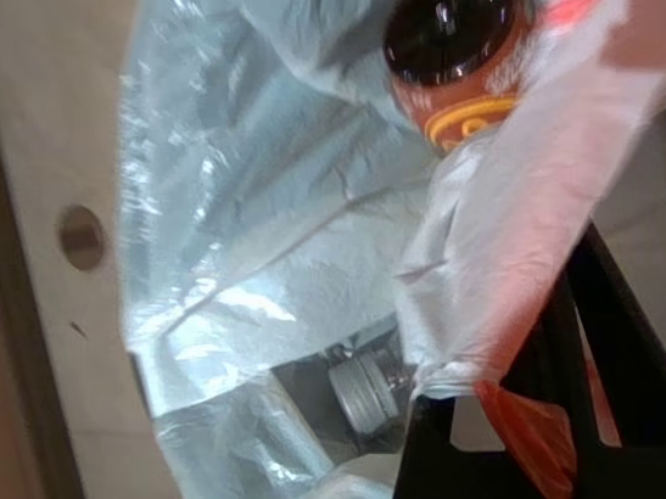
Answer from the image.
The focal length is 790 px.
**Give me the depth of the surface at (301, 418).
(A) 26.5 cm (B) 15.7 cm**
(A)

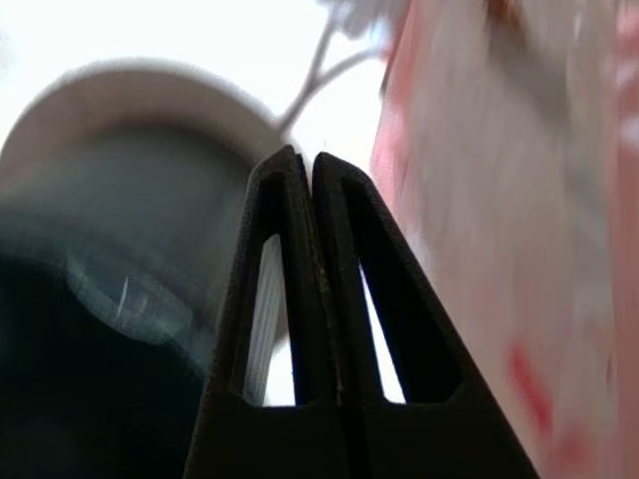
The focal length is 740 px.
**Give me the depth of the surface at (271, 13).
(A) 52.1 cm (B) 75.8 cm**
(A)

